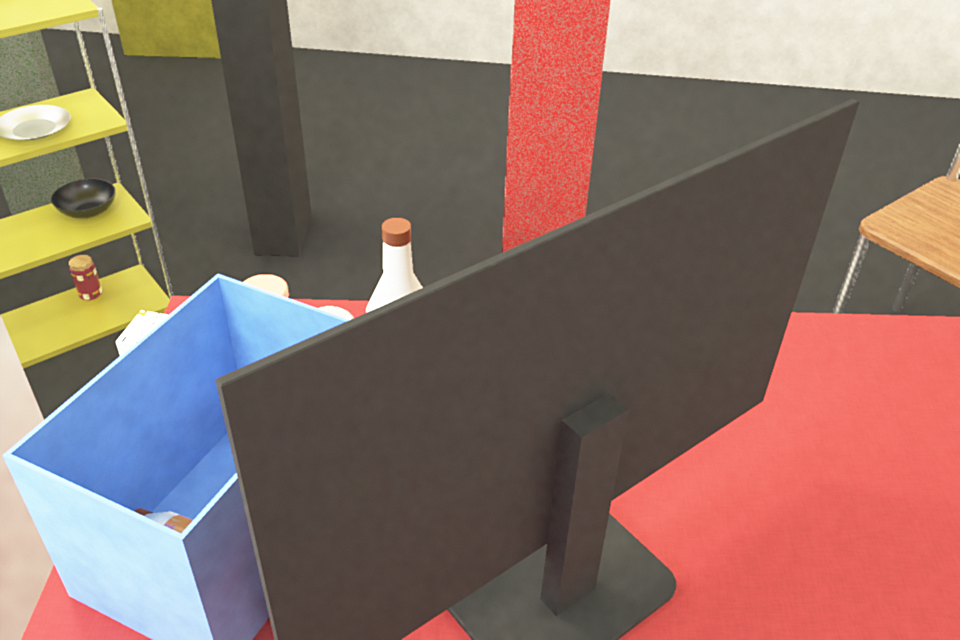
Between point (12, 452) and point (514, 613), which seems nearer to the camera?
point (12, 452)

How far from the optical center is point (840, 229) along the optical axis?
120.86 inches

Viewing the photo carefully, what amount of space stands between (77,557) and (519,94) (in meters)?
1.720

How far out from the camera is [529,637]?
2.977ft

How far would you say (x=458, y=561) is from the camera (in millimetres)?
790

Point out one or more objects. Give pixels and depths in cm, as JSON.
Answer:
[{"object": "monitor", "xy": [525, 409], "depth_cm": 72.4}]

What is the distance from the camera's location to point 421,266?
9.356 ft

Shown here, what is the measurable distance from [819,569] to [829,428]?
22.5cm

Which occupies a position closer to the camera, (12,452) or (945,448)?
(12,452)

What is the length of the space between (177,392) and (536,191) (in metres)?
1.631

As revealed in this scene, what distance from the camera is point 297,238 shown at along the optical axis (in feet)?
9.284

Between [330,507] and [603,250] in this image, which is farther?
[603,250]

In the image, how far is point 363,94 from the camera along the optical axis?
3752mm

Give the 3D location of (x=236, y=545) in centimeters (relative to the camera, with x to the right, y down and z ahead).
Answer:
(-22.2, 20.6, 82.2)

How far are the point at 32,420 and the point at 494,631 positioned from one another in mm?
953

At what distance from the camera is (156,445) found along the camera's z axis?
3.259 feet

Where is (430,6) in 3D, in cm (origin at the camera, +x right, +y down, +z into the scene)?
(-21.4, -135.5, 389.5)

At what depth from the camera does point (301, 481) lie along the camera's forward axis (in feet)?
1.956
